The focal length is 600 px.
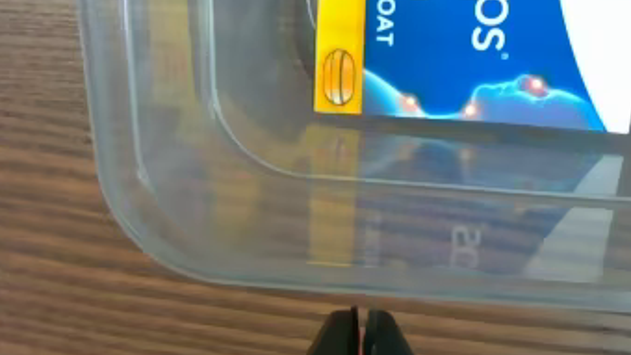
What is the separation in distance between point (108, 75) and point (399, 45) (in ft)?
0.315

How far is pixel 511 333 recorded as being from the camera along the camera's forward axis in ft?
0.673

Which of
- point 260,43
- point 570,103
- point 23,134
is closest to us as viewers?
point 570,103

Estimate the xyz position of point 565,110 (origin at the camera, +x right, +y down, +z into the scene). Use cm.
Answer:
(6.3, -1.7, 14.6)

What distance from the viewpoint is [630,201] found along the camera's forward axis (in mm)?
181

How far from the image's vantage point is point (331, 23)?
5.88 inches

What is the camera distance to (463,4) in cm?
14.0

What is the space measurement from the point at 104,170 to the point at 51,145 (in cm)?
2.0

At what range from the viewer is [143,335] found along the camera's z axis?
225 millimetres

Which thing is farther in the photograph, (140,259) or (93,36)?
(140,259)

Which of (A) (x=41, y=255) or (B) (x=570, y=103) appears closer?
(B) (x=570, y=103)

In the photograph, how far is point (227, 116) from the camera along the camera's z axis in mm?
191

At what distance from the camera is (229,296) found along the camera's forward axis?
0.215 metres

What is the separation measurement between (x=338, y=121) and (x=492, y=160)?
4.9 centimetres

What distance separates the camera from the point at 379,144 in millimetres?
187

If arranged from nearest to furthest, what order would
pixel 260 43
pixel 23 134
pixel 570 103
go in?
1. pixel 570 103
2. pixel 260 43
3. pixel 23 134

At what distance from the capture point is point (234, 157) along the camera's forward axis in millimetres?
196

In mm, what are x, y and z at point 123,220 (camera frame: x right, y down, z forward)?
(-63, 14, 208)

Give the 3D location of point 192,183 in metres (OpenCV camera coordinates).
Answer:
(-0.039, 0.001, 0.200)

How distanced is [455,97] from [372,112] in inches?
0.87

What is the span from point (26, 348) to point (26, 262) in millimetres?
35

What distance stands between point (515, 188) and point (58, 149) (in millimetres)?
148
